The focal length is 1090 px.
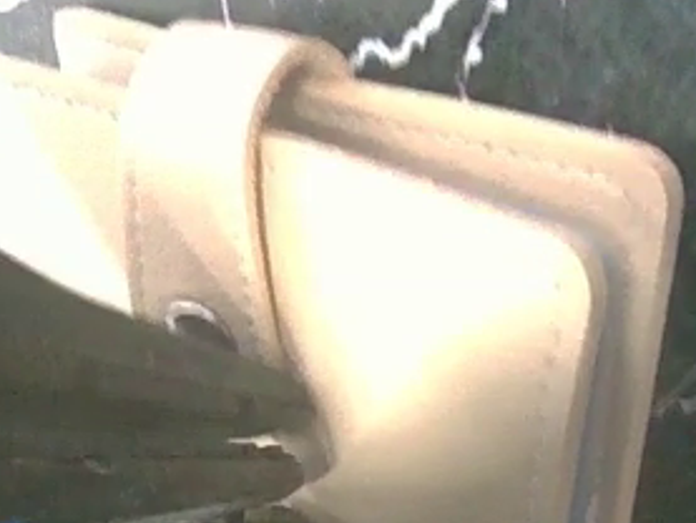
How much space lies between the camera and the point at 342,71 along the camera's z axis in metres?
0.130

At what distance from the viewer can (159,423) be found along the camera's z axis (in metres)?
0.117

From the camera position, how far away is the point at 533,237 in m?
0.108

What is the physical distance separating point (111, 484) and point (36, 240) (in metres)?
0.067

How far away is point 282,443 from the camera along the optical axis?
137mm

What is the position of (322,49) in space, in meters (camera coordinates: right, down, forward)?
(-0.003, -0.024, 0.128)

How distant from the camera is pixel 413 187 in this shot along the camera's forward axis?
4.63 inches

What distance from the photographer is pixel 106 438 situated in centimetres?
11.2

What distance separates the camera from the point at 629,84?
10.7 cm

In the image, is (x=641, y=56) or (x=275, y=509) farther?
(x=275, y=509)

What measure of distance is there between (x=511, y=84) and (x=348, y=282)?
29mm

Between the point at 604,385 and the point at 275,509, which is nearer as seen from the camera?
the point at 604,385

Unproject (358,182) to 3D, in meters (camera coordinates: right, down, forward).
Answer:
(0.001, -0.008, 0.122)

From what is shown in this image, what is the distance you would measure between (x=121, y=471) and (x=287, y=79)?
0.051 meters

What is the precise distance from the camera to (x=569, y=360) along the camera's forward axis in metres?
0.109

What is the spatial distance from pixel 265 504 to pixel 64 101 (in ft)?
0.203

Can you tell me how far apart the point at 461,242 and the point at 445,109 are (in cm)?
1.6

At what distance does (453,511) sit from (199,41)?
0.062 metres

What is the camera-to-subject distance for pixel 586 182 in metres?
0.110

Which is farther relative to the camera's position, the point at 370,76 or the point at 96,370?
the point at 370,76

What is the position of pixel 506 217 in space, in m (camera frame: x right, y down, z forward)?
(0.015, -0.004, 0.111)
